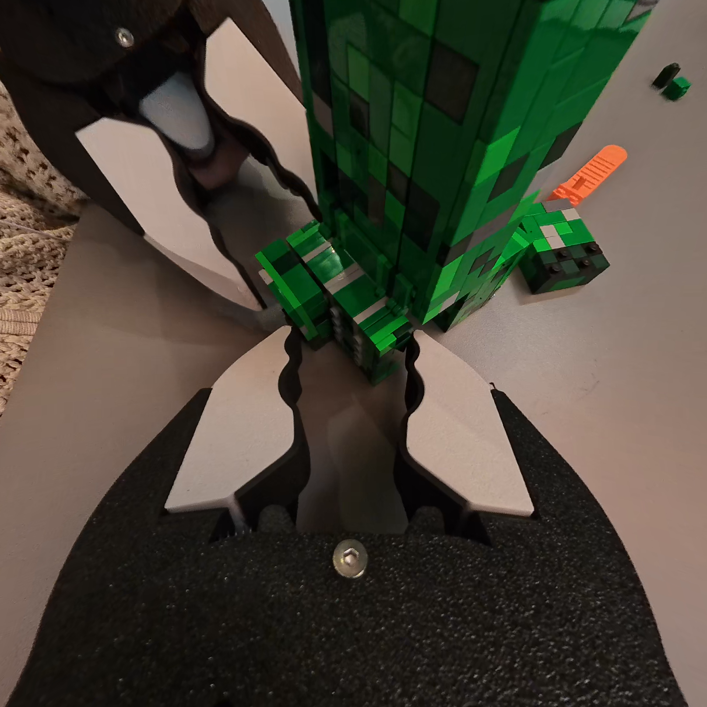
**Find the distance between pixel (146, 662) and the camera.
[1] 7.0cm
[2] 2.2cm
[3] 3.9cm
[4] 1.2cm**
3

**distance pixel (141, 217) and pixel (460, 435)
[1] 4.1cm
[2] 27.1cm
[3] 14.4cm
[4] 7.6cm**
3

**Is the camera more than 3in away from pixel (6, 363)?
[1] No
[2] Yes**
2

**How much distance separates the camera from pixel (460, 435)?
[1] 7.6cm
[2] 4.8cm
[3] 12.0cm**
1

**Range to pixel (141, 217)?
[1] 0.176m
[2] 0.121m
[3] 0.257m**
2

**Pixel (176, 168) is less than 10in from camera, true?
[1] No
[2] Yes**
2

